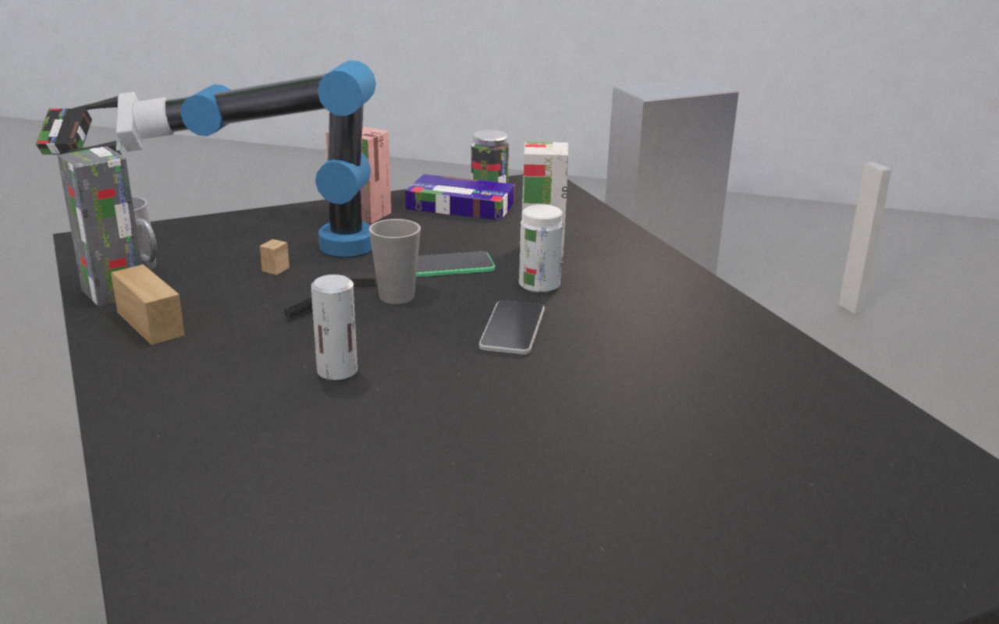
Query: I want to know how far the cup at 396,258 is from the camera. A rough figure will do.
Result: Depth: 1.5 m.
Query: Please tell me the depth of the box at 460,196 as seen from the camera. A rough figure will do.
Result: Depth: 1.9 m.
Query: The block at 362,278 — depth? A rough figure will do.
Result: Close to 1.6 m.
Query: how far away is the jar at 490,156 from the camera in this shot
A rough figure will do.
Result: Close to 1.9 m.
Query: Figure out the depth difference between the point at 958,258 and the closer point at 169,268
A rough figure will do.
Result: Depth difference is 2.2 m.
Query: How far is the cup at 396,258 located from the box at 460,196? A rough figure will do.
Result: Best guess: 0.4 m.
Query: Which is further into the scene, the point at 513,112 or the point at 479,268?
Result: The point at 513,112, I'd say.
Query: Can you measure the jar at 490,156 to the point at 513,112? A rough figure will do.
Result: My estimate is 2.8 m.
